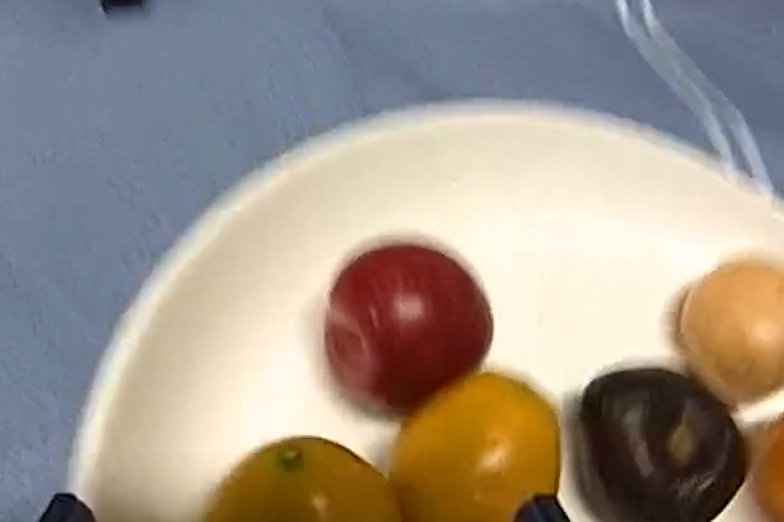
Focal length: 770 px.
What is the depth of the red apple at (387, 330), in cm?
17.3
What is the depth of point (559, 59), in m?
0.280
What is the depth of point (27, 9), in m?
0.272
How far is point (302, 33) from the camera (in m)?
0.274
